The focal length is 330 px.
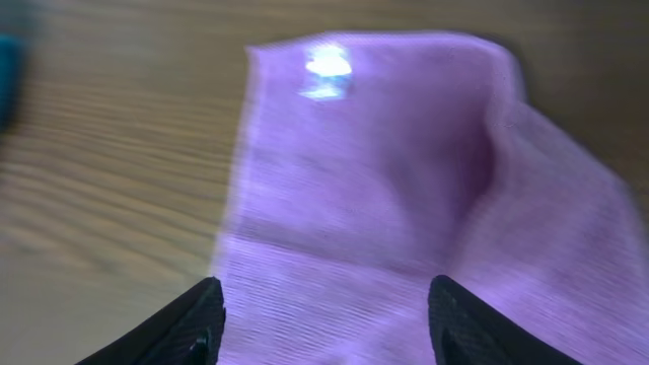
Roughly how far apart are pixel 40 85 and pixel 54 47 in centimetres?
3.4

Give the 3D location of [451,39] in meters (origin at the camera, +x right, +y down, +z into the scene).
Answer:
(0.075, -0.082, 0.189)

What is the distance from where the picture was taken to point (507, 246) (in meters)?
0.170

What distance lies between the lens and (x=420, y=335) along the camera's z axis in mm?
175

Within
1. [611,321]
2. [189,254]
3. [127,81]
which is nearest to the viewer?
[611,321]

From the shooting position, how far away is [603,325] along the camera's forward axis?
0.156 meters

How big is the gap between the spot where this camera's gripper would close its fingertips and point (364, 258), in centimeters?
9.6

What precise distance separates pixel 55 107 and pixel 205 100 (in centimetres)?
13.8

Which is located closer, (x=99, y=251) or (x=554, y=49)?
(x=554, y=49)

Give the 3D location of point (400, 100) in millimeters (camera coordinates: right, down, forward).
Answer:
(46, -47, 193)

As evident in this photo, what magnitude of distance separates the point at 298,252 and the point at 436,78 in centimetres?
13.0

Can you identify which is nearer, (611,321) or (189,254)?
(611,321)

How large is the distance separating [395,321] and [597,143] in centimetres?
13.9

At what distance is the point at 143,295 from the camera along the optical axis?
220 millimetres

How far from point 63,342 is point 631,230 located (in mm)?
354

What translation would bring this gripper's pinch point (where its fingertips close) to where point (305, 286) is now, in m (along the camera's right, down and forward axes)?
(-0.009, 0.027, 0.099)

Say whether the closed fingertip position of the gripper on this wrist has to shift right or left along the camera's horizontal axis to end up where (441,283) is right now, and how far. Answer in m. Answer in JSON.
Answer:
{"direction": "right", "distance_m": 0.032}

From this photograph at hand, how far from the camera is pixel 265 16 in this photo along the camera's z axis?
22.3 centimetres

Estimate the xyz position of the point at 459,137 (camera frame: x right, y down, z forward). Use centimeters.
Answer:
(7.7, -2.4, 18.2)

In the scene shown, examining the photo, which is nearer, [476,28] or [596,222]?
[596,222]

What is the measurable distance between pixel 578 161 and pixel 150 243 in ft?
0.853

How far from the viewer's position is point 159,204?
226 mm

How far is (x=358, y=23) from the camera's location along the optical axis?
0.673ft

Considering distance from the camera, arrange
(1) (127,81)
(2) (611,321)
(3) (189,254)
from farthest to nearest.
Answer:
(1) (127,81), (3) (189,254), (2) (611,321)

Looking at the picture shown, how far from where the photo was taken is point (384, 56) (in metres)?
0.198

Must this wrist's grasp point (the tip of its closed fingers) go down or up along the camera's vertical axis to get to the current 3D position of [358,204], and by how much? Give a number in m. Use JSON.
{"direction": "up", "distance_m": 0.021}

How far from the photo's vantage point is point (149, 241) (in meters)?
0.224
